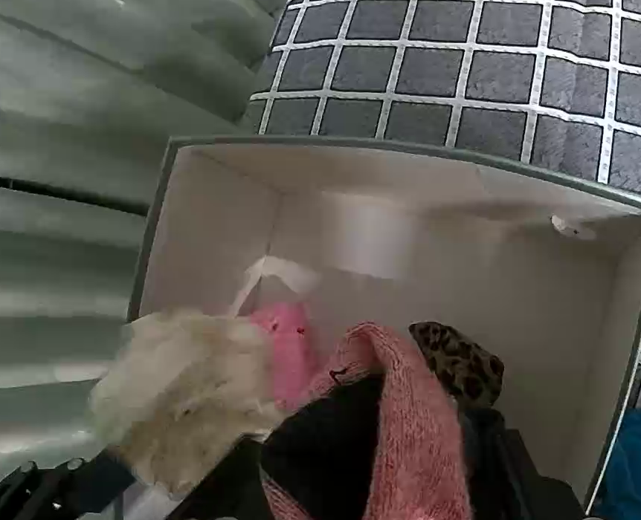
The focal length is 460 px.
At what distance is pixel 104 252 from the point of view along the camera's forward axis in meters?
0.76

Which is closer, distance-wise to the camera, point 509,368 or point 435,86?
point 509,368

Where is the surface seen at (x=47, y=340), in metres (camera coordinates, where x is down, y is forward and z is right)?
(0.117, 0.683, -0.476)

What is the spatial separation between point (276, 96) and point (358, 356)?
239mm

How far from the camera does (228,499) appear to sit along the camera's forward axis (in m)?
0.08

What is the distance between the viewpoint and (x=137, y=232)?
2.655 feet

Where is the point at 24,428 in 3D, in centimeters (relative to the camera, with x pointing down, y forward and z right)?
(26.3, 64.6, -53.9)

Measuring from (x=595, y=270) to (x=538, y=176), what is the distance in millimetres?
97

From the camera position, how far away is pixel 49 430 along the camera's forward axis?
2.278 feet

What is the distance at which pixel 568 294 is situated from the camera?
0.20 m

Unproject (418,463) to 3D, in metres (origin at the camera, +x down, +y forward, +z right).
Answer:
(0.037, 0.076, 0.017)

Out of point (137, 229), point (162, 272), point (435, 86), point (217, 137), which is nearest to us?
point (217, 137)

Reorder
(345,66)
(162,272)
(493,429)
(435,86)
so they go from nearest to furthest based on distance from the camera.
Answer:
1. (493,429)
2. (162,272)
3. (435,86)
4. (345,66)

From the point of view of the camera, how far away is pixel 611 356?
0.461 feet

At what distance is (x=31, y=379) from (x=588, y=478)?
81.5 cm

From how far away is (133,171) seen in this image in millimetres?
771

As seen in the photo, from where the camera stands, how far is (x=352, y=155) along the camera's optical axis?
171 mm

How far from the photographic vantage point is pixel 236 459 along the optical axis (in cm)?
9.5

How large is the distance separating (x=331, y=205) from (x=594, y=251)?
0.15 meters

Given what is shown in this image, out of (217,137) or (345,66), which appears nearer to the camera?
(217,137)

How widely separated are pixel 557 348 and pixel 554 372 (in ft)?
0.04

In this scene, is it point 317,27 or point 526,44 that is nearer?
point 526,44
